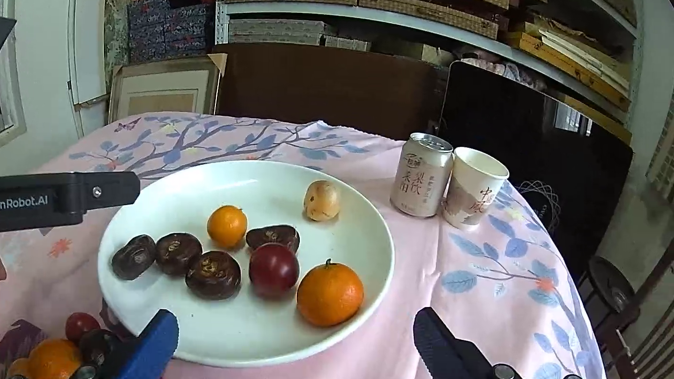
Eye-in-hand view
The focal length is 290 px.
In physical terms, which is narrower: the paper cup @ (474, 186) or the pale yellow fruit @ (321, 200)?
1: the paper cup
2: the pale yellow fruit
2
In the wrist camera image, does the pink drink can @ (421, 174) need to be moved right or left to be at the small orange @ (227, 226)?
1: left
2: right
1
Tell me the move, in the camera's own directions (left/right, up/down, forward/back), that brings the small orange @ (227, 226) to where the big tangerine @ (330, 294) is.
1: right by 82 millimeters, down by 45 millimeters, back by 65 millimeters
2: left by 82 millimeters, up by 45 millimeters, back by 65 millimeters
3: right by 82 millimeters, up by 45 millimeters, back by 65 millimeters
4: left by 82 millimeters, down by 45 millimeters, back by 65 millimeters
1
